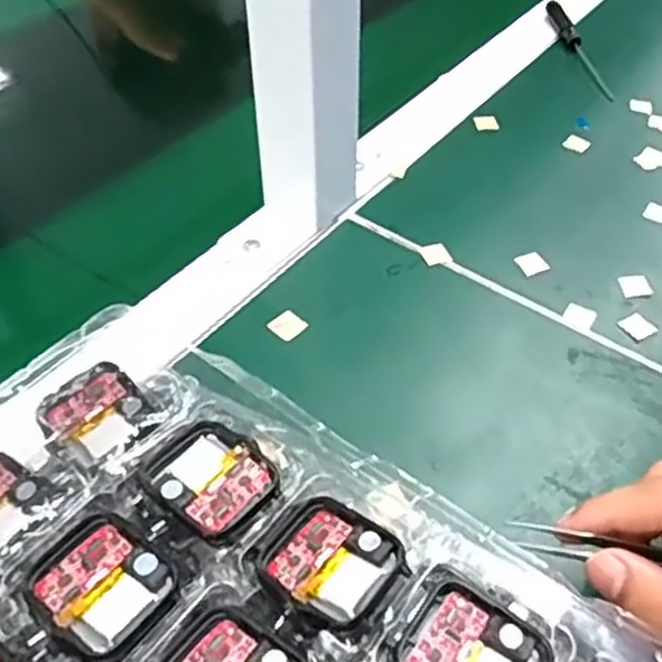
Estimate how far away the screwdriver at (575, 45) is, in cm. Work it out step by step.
Edge pixels: (554, 0), (610, 102)
True size parallel to the image plane ≈ 9.3 cm
Size in pixels = √((610 - 554)² + (102 - 0)²) = 116 px
Focal length ≈ 760 px
Depth = focal length · true size / size in pixels = 760 · 9.3 / 116 = 60.9 cm
